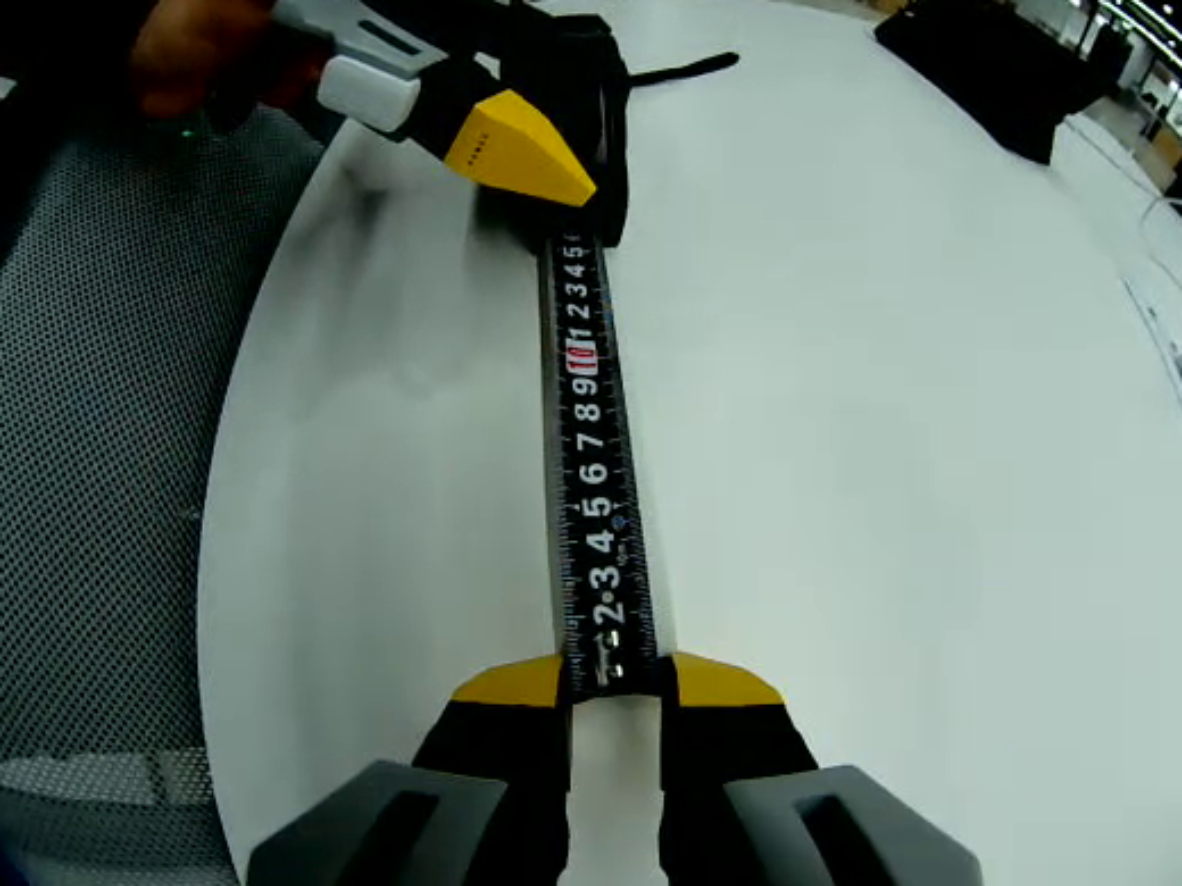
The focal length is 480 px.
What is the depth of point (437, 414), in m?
0.159
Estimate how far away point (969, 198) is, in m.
0.215
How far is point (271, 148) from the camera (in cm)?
21.6
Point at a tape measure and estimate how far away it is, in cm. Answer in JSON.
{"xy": [610, 653], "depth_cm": 10.6}
